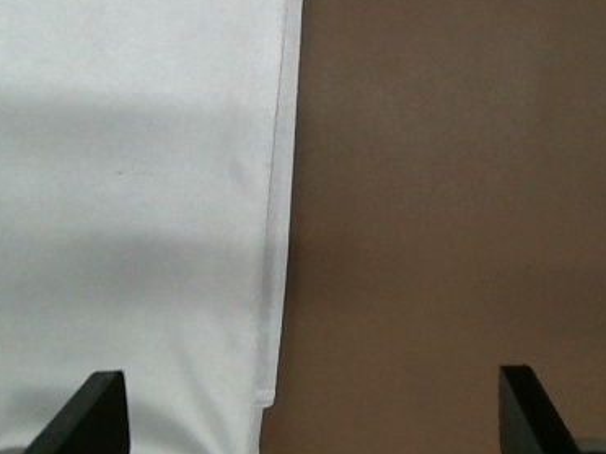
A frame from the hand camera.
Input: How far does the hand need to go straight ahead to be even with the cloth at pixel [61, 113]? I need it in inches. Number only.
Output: 6.7
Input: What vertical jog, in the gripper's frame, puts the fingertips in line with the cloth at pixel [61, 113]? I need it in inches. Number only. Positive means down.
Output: -2.3
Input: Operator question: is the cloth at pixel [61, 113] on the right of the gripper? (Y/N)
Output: N
